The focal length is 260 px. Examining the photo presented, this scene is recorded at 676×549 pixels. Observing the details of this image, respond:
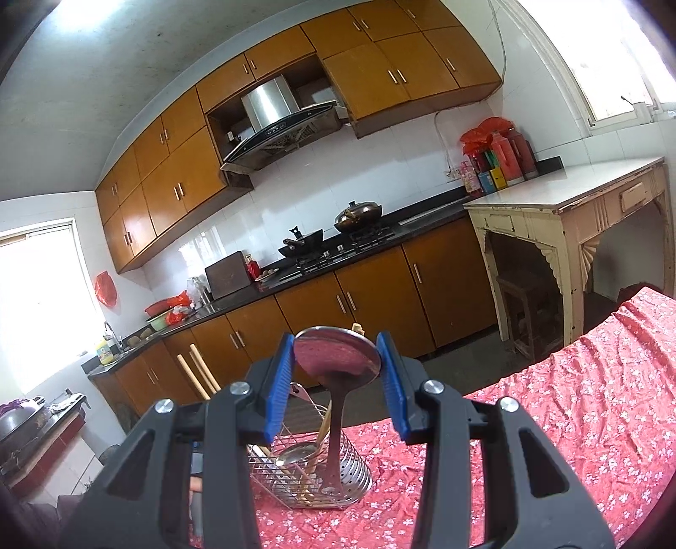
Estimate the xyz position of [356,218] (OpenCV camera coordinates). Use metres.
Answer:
(0.111, -0.321, 1.439)

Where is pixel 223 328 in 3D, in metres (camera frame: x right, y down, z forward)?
(-0.726, 0.337, 1.524)

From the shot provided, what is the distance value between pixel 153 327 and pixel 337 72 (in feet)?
8.38

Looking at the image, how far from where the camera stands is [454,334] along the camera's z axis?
1.35 m

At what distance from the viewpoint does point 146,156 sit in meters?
1.53

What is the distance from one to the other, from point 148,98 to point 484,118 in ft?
8.98

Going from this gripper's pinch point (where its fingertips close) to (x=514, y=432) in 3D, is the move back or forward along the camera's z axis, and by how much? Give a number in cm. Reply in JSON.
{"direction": "back", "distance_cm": 8.0}

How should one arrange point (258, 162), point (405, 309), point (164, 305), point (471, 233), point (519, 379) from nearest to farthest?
point (519, 379) < point (471, 233) < point (405, 309) < point (258, 162) < point (164, 305)

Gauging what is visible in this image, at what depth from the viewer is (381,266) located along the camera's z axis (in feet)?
4.27

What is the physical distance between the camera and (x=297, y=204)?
6.040 ft

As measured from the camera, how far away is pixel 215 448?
0.05 m

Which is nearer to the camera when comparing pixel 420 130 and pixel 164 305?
pixel 420 130

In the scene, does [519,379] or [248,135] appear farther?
[248,135]

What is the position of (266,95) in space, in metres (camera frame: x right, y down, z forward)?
(-0.468, -1.191, 1.373)

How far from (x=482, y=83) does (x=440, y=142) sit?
1.900 feet

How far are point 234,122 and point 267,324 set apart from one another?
62.90 inches

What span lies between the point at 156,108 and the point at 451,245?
2.43 meters

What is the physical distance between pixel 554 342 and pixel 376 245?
1.03m

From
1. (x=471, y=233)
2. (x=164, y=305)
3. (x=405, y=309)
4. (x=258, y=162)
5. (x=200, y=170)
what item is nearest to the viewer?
(x=471, y=233)

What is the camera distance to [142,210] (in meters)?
1.65

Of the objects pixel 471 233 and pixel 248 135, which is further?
pixel 248 135

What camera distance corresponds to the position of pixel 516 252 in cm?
110.9

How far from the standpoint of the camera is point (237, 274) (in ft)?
6.42

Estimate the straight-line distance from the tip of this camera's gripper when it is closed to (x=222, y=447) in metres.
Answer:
0.09

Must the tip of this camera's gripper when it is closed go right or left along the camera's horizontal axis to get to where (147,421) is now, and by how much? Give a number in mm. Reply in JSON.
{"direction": "left", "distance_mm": 58}

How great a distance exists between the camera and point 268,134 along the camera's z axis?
132.9cm

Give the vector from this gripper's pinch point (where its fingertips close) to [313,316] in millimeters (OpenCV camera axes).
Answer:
(-130, 187, 1290)
